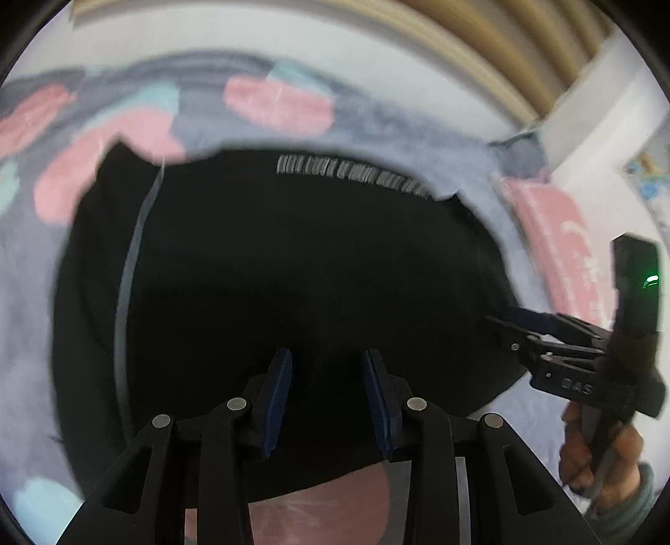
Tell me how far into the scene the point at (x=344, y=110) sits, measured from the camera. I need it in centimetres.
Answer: 45.0cm.
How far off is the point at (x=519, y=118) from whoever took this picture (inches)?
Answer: 21.8in.
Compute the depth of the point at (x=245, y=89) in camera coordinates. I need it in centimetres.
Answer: 36.9cm.
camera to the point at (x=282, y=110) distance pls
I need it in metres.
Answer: 0.387m.
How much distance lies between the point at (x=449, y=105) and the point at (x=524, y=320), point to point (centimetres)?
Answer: 68.3cm.
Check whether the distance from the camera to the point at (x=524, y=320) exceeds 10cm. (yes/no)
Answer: Yes.
